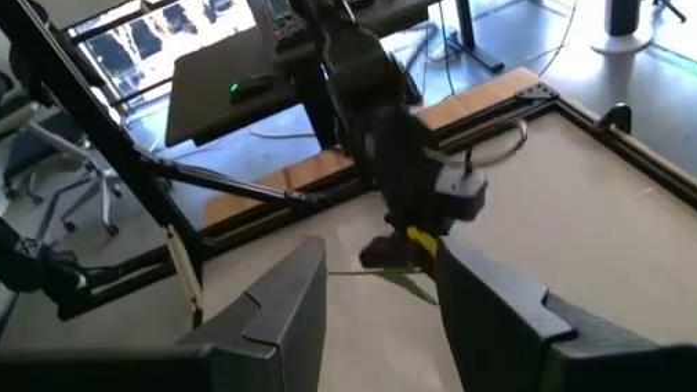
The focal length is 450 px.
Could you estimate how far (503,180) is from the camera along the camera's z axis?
2.482ft

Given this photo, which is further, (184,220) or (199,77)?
(199,77)

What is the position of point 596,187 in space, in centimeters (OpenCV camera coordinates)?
(38.3, -1.4, 68.5)

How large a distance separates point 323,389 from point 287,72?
78.4 cm

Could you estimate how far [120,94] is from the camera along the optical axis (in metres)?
3.358

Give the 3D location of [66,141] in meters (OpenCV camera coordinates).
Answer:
(-1.474, -0.286, 2.312)

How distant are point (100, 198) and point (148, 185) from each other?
8.249ft

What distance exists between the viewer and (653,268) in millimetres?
565

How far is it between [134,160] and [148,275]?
262 mm

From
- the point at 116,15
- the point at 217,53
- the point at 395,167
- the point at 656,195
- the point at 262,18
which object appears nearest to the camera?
the point at 395,167

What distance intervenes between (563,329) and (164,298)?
222.5cm

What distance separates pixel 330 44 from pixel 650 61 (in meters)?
2.456

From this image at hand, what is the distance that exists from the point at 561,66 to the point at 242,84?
201.7 cm

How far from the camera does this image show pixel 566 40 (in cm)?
264.9

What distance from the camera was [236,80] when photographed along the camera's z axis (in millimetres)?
1254

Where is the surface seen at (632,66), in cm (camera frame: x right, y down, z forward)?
(147.6, -67.1, 227.8)

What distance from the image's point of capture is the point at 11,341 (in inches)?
85.48

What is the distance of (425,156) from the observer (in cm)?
40.1

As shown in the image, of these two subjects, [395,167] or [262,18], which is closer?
[395,167]

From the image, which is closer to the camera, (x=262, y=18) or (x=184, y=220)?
(x=184, y=220)

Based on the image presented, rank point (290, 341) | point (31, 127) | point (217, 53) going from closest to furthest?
1. point (290, 341)
2. point (217, 53)
3. point (31, 127)

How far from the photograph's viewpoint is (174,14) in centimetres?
315.6

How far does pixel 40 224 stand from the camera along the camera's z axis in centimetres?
289.6
